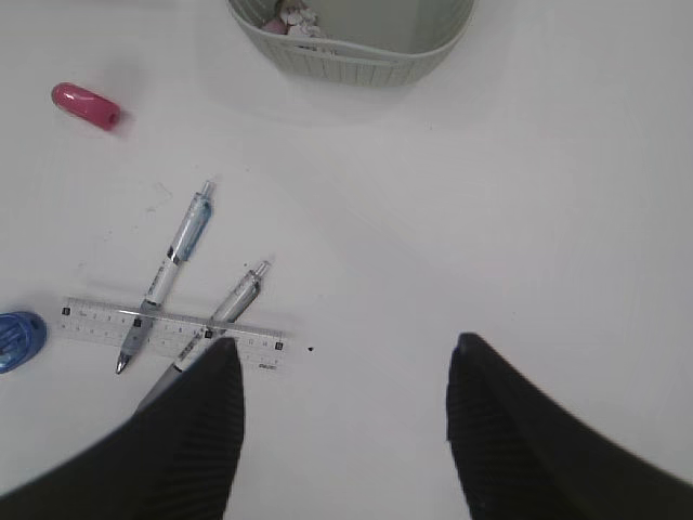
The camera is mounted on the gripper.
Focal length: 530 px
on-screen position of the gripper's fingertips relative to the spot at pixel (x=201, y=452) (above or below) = above
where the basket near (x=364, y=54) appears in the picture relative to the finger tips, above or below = above
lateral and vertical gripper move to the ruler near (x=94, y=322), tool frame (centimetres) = left 17.1, then down 13.5
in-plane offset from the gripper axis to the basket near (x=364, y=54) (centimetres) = right 1.7, then up 4.3
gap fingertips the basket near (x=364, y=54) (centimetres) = 23.2
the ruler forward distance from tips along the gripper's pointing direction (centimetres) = 22.3
